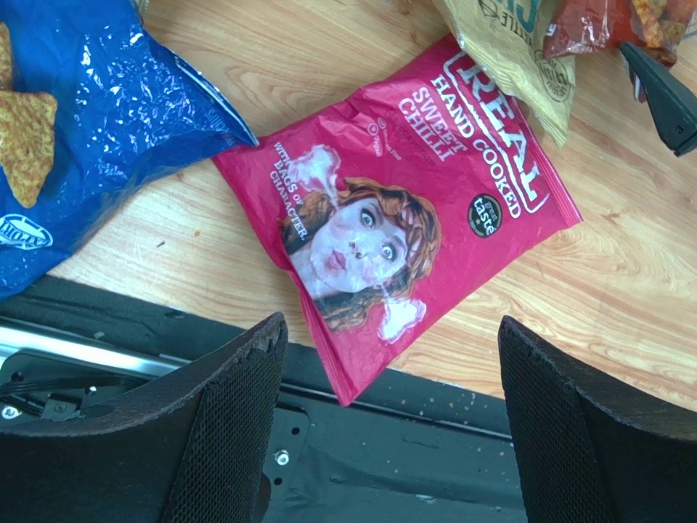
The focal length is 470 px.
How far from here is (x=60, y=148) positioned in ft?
0.863

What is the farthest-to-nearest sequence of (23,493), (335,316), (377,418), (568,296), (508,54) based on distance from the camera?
(568,296)
(377,418)
(508,54)
(335,316)
(23,493)

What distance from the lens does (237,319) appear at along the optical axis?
0.355 meters

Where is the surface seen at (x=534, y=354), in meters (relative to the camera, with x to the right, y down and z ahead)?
(0.044, 0.022, 0.107)

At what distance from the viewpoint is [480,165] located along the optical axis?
34.6 centimetres

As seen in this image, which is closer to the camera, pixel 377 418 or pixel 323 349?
pixel 323 349

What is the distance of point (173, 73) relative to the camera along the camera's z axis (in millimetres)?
258

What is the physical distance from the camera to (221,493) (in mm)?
95

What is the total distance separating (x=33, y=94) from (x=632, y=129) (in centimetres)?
48.4

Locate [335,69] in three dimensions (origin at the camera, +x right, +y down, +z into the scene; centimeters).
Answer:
(-0.9, -14.4, 35.7)

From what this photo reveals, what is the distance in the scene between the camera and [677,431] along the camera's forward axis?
2.39 inches

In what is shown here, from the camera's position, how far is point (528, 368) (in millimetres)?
111

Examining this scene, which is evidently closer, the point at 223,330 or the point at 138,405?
the point at 138,405

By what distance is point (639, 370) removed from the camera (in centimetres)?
47.7

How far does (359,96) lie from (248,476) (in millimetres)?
282

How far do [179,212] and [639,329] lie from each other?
0.459 metres

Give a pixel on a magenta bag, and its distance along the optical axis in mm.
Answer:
(402, 219), 323 mm

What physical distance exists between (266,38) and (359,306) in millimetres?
201
